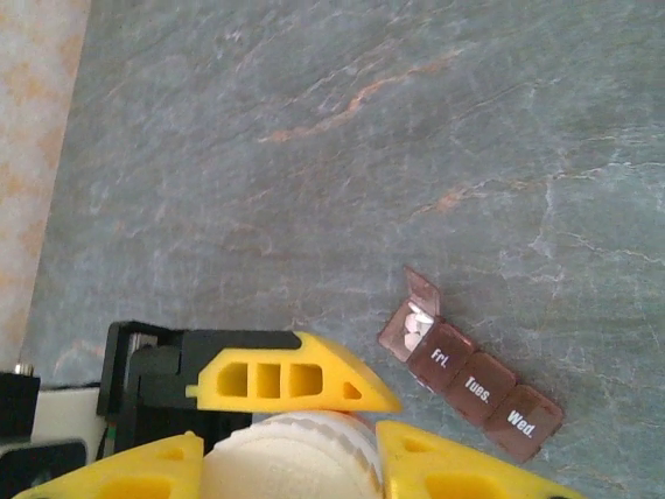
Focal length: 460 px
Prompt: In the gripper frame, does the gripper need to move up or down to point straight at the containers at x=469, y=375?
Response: Move down.

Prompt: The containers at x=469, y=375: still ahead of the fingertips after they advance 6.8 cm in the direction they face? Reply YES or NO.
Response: YES.

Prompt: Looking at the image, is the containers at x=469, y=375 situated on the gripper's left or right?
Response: The answer is right.

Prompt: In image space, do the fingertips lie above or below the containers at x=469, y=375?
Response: The fingertips appear below the containers at x=469, y=375 in the picture.

